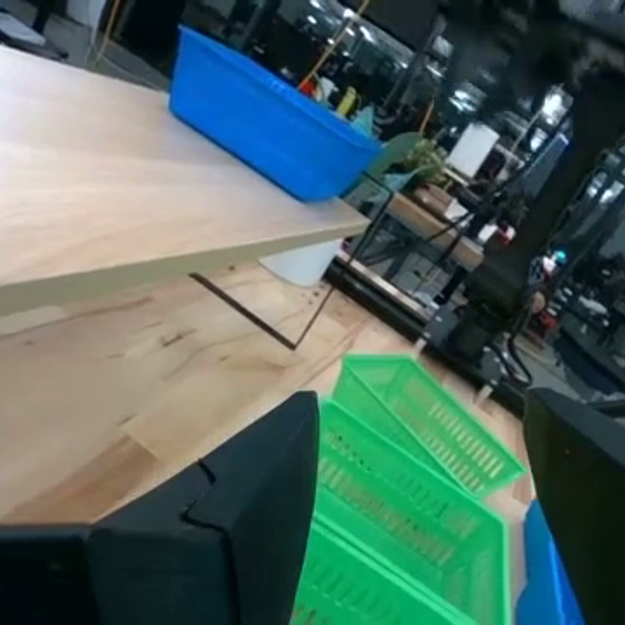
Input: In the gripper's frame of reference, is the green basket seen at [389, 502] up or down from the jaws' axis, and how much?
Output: 19.4 centimeters down.
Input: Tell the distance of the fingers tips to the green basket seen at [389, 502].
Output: 29.4 centimeters.
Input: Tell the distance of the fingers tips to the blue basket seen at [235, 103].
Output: 35.2 centimeters.
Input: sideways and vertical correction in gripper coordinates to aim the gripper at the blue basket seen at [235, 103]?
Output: 10.7 centimeters left, 6.3 centimeters up.
